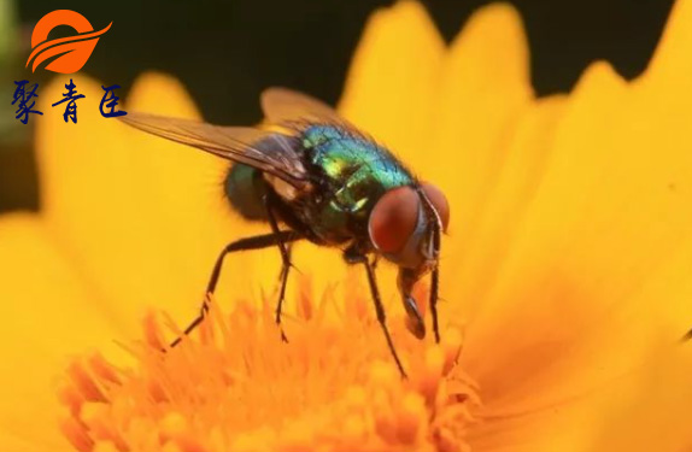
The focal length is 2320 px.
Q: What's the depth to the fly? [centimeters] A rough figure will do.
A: approximately 8cm
